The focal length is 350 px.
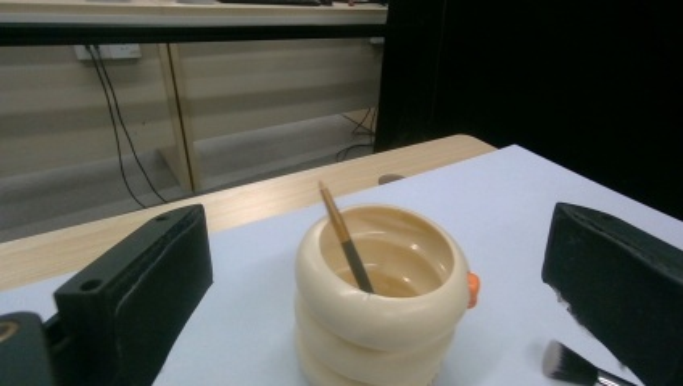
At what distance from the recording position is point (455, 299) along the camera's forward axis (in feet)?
0.587

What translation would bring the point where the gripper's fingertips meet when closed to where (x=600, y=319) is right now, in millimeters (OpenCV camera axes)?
(41, 17, -46)

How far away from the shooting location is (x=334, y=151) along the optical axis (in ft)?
6.658

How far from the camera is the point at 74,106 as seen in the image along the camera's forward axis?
3.593 ft

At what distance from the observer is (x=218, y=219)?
15.28 inches

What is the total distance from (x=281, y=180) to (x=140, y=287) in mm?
412

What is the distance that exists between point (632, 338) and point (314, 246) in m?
0.150

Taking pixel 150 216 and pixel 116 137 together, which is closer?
pixel 150 216

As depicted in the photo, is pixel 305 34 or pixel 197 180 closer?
pixel 305 34

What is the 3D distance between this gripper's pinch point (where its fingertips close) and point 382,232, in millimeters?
130

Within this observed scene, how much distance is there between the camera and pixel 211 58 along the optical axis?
4.256 ft

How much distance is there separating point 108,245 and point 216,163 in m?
1.331

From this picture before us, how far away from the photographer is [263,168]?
175.9 cm

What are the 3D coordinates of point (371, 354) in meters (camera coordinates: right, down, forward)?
(0.015, 0.084, 0.182)

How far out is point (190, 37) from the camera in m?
0.869

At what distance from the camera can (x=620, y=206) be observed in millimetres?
449

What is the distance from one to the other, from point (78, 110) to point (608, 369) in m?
1.395

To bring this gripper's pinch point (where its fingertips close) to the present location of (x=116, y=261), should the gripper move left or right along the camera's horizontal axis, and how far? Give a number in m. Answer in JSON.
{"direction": "left", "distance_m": 0.050}

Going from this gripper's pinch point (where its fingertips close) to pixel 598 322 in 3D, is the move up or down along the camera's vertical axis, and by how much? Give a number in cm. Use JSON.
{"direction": "down", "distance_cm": 1.8}

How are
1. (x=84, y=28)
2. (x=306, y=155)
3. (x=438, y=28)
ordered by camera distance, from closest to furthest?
(x=84, y=28) < (x=438, y=28) < (x=306, y=155)

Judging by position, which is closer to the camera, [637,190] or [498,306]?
[498,306]

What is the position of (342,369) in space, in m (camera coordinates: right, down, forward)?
(0.000, 0.098, 0.193)

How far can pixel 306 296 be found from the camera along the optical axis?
0.185 meters

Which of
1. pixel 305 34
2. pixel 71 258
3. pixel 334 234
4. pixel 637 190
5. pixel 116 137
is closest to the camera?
pixel 334 234

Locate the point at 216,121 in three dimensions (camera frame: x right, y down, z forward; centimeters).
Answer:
(-51.3, -29.5, 143.2)

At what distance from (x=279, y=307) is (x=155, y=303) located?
0.722 ft

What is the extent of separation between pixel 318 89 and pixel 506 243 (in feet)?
4.678
